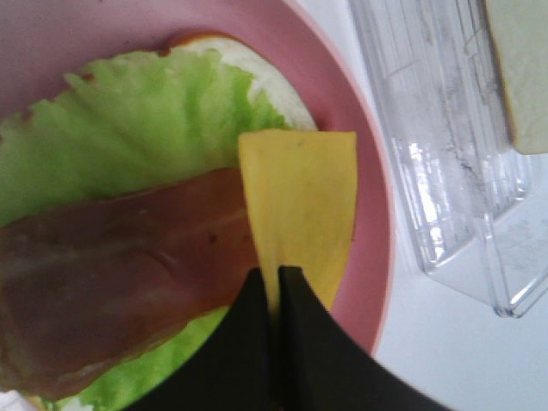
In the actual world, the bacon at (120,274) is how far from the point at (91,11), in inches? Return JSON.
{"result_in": 3.2}
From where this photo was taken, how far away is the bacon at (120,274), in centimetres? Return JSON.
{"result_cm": 12.2}
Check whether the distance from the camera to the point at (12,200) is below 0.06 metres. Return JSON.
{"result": false}
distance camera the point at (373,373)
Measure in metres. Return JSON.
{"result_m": 0.071}
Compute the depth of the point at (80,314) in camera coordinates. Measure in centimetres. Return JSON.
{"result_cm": 11.6}
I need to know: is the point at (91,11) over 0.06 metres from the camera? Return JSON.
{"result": true}
